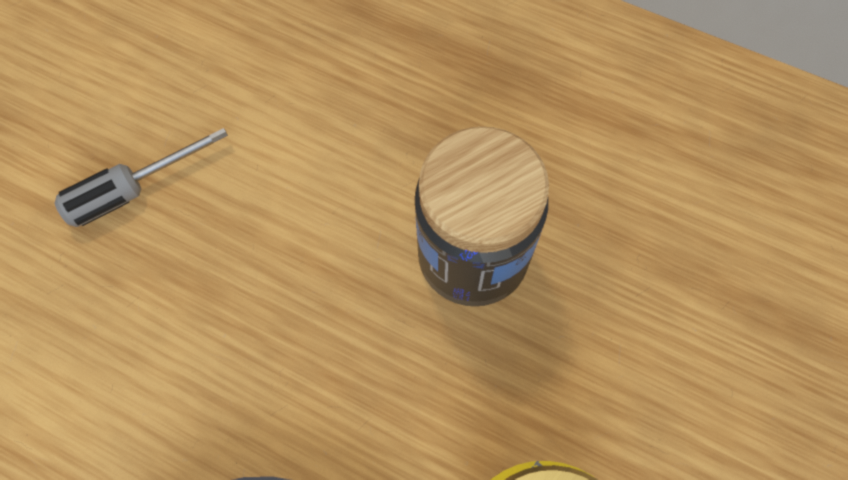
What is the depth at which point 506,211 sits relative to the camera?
1.047 feet

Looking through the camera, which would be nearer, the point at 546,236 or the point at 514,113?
the point at 546,236

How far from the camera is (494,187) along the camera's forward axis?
1.062 ft

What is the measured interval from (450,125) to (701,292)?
18.0 centimetres

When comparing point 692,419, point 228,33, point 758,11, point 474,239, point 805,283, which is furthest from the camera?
point 758,11

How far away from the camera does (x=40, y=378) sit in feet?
1.301

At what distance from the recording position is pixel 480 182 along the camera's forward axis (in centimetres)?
32.5

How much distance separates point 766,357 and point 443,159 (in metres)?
0.217

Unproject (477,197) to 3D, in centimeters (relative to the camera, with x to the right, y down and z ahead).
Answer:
(2.4, -1.9, 32.2)

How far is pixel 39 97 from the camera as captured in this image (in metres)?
0.462

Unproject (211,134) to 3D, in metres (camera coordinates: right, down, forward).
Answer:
(-0.129, -0.064, 0.434)

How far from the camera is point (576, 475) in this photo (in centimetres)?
26.6

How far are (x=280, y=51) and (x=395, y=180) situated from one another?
0.122 metres

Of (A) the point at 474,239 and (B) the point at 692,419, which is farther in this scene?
(B) the point at 692,419

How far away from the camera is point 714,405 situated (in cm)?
38.6

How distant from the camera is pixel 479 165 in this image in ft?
1.075

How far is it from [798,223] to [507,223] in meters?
0.213
